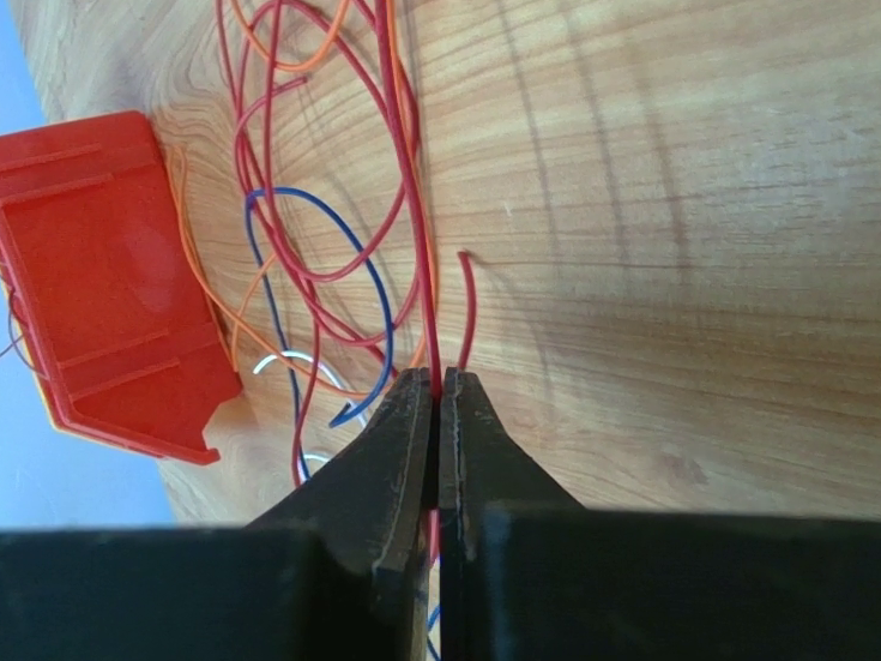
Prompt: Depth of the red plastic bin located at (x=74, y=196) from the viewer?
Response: 13.7 in

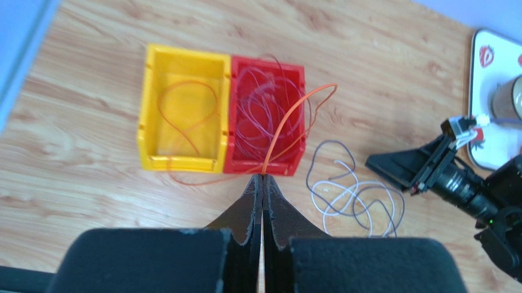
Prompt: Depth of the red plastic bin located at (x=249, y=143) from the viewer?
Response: 18.5 in

